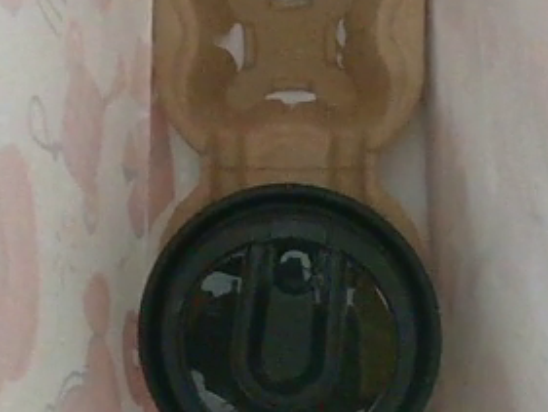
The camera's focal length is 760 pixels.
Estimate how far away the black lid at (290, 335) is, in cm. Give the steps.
True size: about 8.6 cm
Edge pixels: (139, 335), (439, 335)
Size in the image = 439 - 139 = 300 px
Distance = focal length * true size / size in the image = 760 * 8.6 / 300 = 21.8 cm
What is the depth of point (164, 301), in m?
0.224
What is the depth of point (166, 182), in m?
0.332
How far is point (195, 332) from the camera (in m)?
0.222
